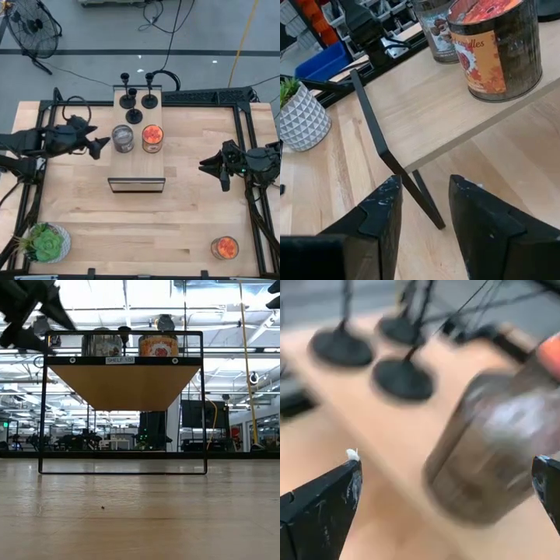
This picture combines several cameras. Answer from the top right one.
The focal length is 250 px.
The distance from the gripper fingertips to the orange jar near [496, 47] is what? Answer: 6.3 inches from the fingertips.
